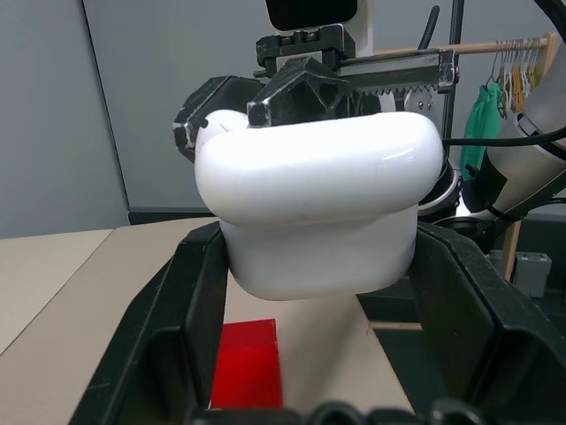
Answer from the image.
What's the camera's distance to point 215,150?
7.0 cm
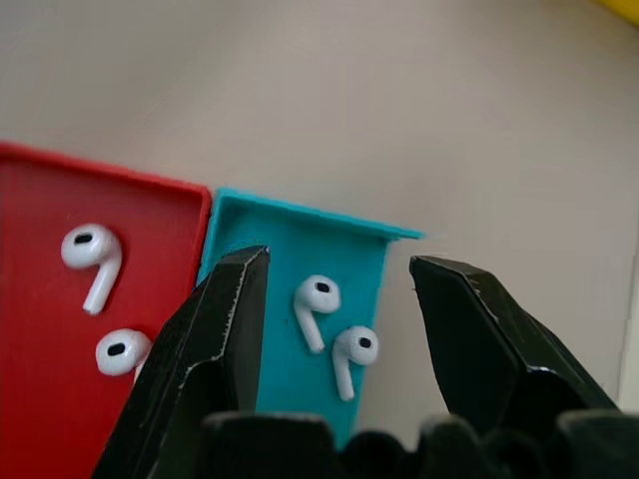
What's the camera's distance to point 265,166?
14.5 cm
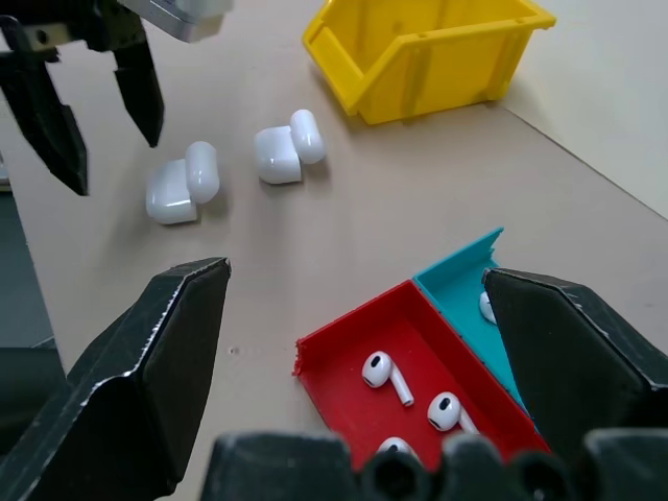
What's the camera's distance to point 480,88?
34.6 cm
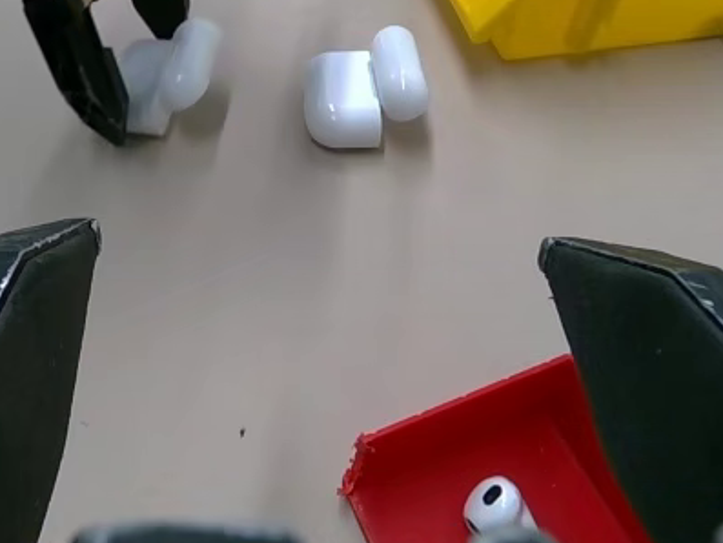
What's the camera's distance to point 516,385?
21.3 cm
